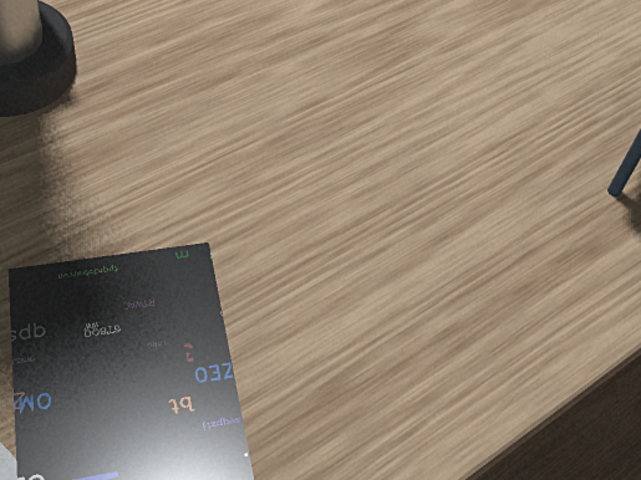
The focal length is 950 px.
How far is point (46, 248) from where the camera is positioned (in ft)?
2.065

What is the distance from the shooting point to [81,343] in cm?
57.6

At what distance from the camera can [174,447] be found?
0.545 m

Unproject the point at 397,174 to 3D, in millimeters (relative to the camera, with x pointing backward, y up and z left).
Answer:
(-693, 48, -56)

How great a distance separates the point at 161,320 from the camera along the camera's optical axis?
0.590 meters

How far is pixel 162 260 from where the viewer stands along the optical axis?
0.614 m

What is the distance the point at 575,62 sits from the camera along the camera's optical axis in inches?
30.69

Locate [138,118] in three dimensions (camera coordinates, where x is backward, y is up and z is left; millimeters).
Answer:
(-700, 89, 133)

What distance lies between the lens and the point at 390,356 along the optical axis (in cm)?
60.8

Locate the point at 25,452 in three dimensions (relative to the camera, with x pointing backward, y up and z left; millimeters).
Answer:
(-536, -116, 162)

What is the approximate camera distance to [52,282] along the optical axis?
59.7 cm

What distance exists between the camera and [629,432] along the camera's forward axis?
1448mm
